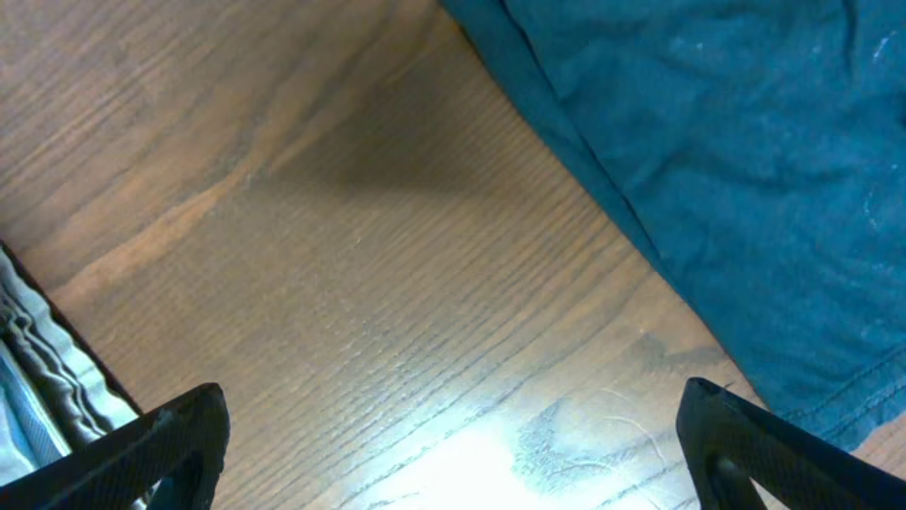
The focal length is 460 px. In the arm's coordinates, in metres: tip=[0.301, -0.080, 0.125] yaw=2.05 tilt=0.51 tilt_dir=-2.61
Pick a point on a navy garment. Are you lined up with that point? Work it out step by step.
Navy garment: at (715, 106)
Spot straight below the gripper: (458, 344)
Offset right in the picture ~ 0.129 m
Offset up in the picture ~ 0.120 m
Picture right, in the arm's axes = (cos(yaw), sin(yaw)) = (cos(2.05), sin(2.05)) = (-0.461, 0.887)
Picture up, in the arm's axes = (-sin(yaw), cos(yaw)) = (-0.887, -0.461)
Move = offset right * picture right + offset up * picture up = 0.129 * (-0.461, 0.887) + 0.120 * (-0.887, -0.461) = (-0.166, 0.059) m
Goal = tip + move = (0.301, -0.080) + (-0.166, 0.059) = (0.135, -0.021) m
Distance to move = sqrt((-0.166)**2 + 0.059**2) = 0.176 m
Lined up (within 0.02 m)? 0.176 >= 0.02, so no
